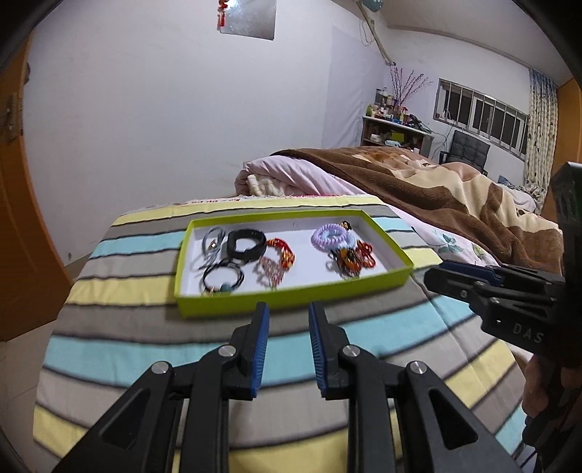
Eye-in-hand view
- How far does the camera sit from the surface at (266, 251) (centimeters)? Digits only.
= 30.5
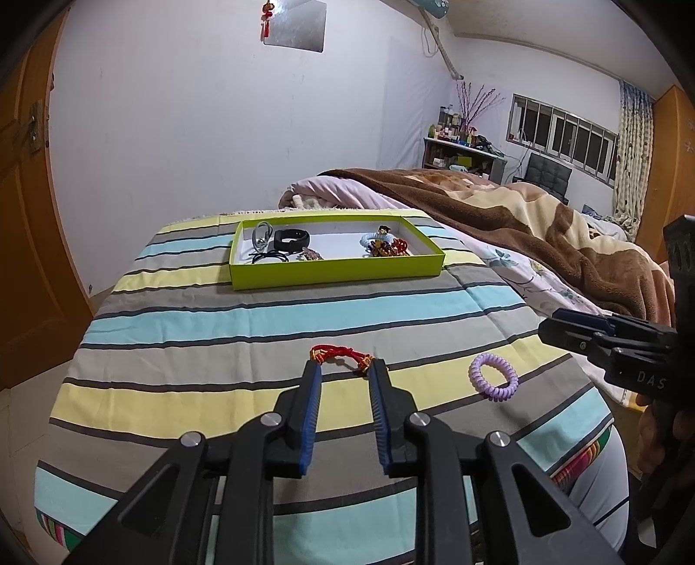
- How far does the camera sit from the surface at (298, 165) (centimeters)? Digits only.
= 142.9
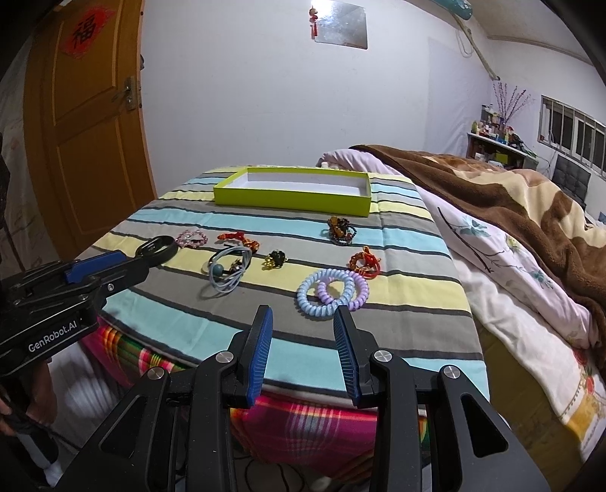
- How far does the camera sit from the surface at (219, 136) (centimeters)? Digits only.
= 123.9
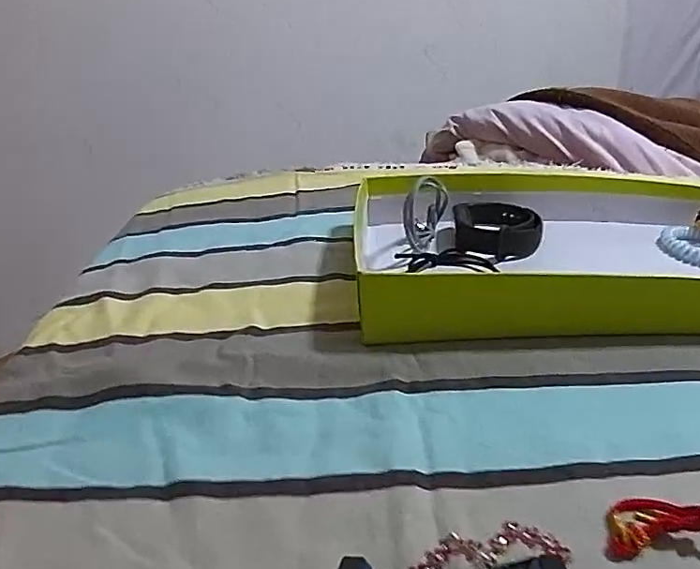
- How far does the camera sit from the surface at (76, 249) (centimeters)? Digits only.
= 119.4
